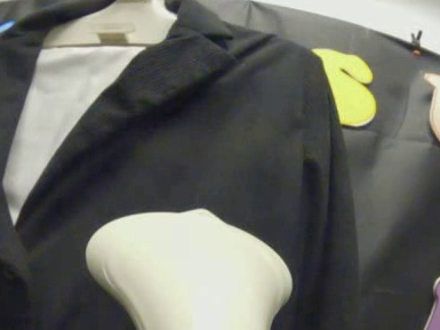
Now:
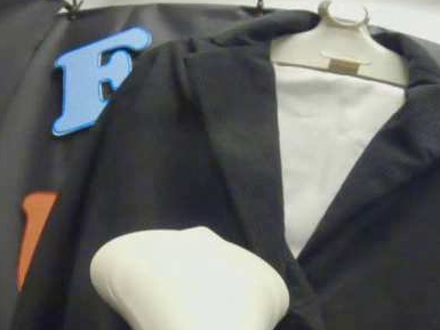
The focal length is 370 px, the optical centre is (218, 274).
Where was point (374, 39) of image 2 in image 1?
[165, 7]
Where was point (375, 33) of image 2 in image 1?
[169, 1]
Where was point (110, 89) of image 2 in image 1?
out of view
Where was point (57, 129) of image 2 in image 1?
out of view
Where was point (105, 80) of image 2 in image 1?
out of view
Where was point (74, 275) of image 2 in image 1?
out of view
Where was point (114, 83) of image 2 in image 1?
out of view
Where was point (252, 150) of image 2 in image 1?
out of view
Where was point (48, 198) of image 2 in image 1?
out of view
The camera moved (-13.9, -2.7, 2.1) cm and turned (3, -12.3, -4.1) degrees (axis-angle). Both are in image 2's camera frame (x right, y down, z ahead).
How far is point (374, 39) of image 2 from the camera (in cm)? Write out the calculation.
In image 1: (165, 7)
Lens distortion: too large to triangulate
Estimated depth ≈ 28.9 cm
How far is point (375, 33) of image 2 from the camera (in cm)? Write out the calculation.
In image 1: (169, 1)
Lens distortion: too large to triangulate
Estimated depth ≈ 29.2 cm
